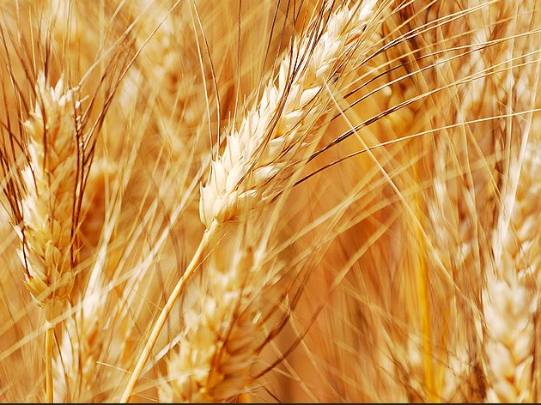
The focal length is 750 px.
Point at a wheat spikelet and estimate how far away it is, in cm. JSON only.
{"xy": [50, 194], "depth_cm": 20.0}
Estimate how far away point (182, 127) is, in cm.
25.3
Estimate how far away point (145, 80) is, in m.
0.256
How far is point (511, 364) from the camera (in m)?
0.220
